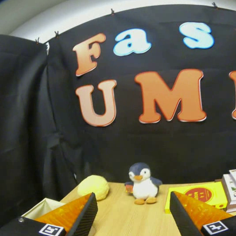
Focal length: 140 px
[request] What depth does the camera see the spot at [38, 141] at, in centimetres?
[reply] 101.2 centimetres
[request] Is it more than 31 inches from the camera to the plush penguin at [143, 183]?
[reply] No
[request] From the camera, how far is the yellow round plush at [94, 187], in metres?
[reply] 0.628 metres
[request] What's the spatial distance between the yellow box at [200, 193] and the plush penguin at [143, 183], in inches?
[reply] 10.5 inches
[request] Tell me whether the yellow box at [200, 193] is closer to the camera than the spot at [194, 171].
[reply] Yes
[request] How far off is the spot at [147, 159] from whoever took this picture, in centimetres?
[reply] 83.6 centimetres
